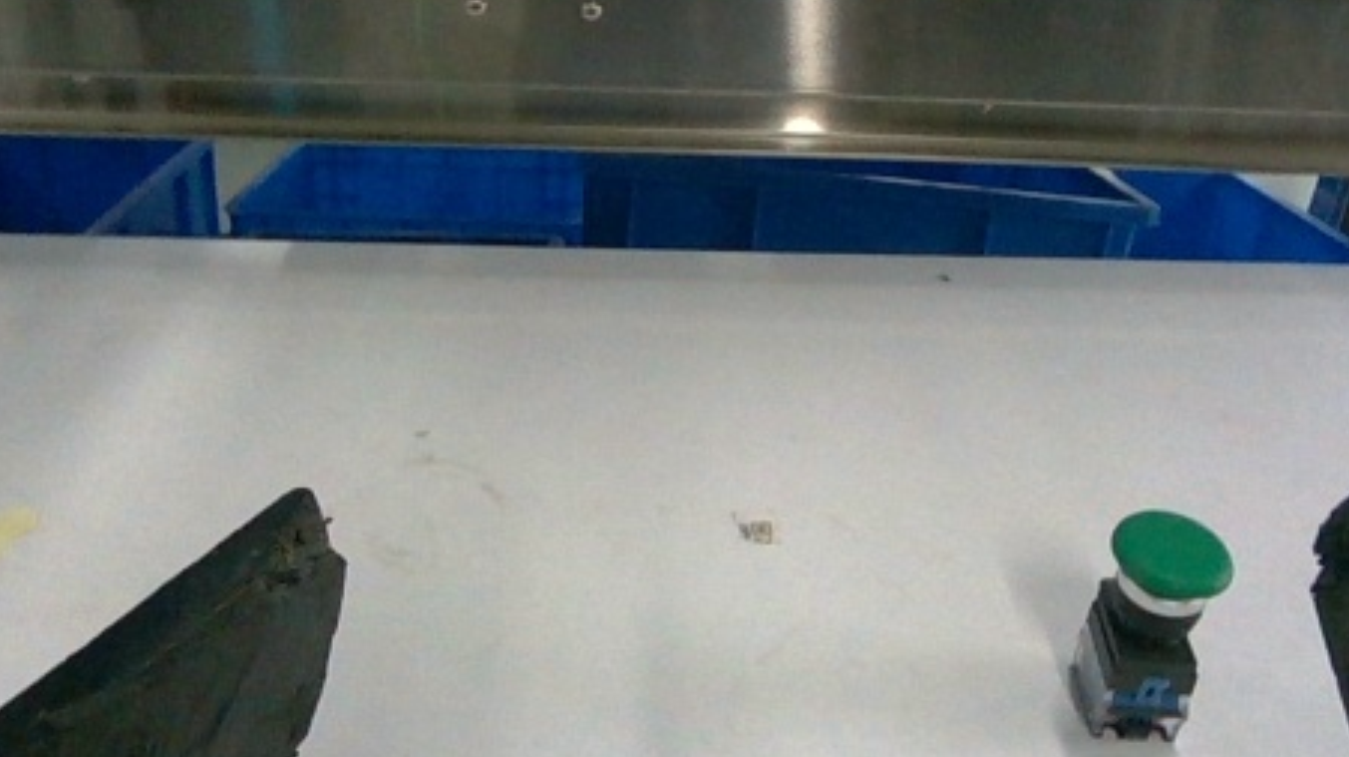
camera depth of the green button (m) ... 0.379
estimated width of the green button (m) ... 0.035
